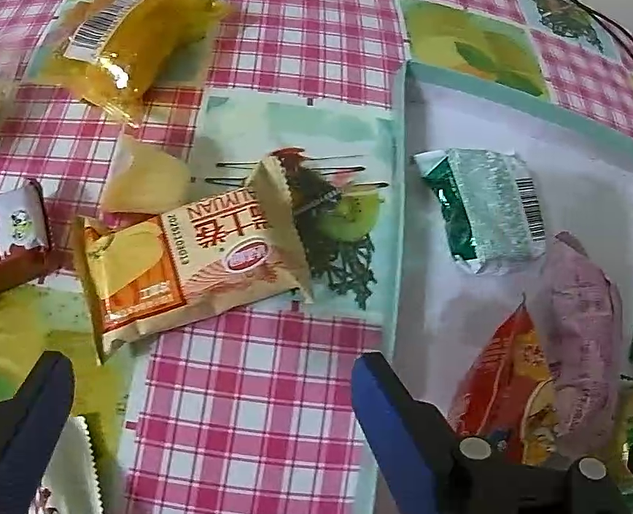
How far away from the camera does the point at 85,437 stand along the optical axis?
0.522 ft

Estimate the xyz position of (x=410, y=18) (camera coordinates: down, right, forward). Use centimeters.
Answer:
(-16.5, 7.5, 28.3)

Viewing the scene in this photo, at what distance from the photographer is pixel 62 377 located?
0.301 feet

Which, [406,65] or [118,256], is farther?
[406,65]

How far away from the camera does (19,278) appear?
0.174 meters

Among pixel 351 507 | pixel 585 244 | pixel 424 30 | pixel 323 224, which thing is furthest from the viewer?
pixel 424 30

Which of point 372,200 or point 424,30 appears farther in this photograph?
point 424,30

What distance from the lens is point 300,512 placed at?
0.170 metres

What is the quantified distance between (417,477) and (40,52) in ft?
1.003

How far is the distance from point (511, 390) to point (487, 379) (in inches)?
0.45

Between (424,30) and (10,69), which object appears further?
(424,30)

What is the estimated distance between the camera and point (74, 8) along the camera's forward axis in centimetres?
24.7

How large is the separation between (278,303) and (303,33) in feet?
0.568

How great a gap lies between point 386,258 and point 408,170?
0.050 m

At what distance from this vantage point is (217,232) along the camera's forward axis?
0.171 m

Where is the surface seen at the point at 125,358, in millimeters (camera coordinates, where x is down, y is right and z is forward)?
(46, -82, 180)

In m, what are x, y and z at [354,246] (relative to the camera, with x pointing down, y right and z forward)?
(-0.005, 0.019, 0.219)

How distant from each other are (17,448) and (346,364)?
148 mm

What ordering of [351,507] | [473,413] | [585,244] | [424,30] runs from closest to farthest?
[473,413] → [351,507] → [585,244] → [424,30]

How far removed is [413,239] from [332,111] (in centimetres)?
8.6

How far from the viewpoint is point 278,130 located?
23.7 centimetres

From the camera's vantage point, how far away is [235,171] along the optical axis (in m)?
0.223

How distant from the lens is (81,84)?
19.1 centimetres
